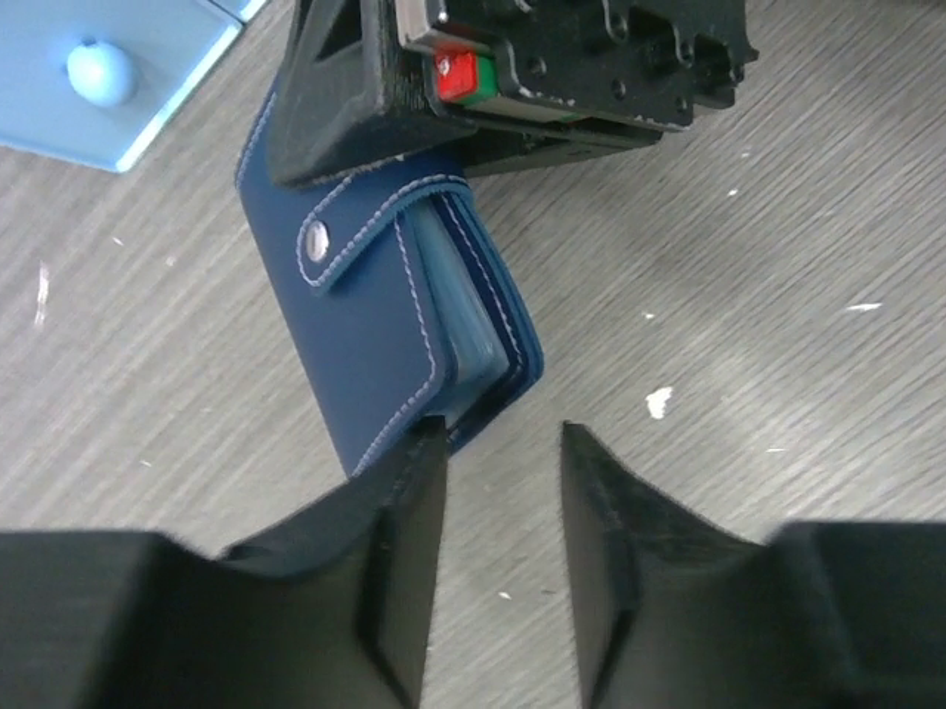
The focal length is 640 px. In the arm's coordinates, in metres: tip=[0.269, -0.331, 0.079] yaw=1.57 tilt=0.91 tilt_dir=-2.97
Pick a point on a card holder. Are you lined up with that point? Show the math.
Card holder: pixel (373, 318)
Where the gripper would land if it went straight down: (541, 415)
Error right in the image ≈ -0.024 m
Error up in the image ≈ 0.026 m
Image right, in the arm's axes = (cos(yaw), sin(yaw)) = (cos(1.57), sin(1.57)) = (0.001, 1.000)
Image up, in the arm's axes = (-sin(yaw), cos(yaw)) = (-1.000, 0.001)
Move = error right × image right + error up × image up = -0.024 × (0.001, 1.000) + 0.026 × (-1.000, 0.001) = (-0.026, -0.024) m
Target = tip + move = (0.269, -0.331) + (-0.026, -0.024) = (0.243, -0.355) m
Distance to move = √((-0.026)² + (-0.024)²) = 0.035 m
Lined up (within 0.02 m)? 0.035 ≥ 0.02, so no
